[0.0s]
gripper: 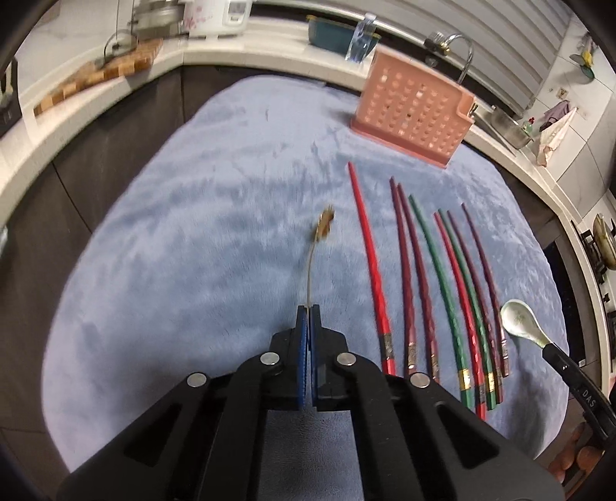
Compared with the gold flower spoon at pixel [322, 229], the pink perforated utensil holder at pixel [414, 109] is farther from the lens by 3 inches.
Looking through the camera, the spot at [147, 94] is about 14 inches away.
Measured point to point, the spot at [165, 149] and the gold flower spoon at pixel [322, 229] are 9 inches apart.
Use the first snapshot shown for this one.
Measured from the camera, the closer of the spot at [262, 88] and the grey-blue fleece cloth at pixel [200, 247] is the grey-blue fleece cloth at pixel [200, 247].
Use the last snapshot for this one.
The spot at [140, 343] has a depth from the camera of 4 inches.
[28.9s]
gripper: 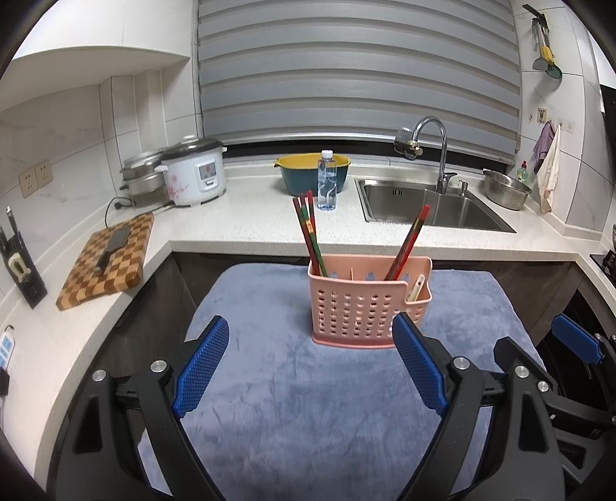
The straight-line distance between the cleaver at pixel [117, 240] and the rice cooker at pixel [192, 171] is 14 inches.
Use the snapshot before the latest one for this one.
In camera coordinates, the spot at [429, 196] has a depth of 11 inches.
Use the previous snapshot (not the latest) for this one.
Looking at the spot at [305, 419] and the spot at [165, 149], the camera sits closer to the spot at [305, 419].
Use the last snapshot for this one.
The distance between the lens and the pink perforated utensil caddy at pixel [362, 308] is 13 inches.
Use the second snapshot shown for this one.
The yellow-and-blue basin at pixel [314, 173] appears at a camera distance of 29 inches.
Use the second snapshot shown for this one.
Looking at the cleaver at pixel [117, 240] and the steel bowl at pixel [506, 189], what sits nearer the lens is the cleaver.
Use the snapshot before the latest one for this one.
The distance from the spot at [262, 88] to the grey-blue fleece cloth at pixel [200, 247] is 15 inches.
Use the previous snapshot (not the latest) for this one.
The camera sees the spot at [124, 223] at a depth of 6 inches.
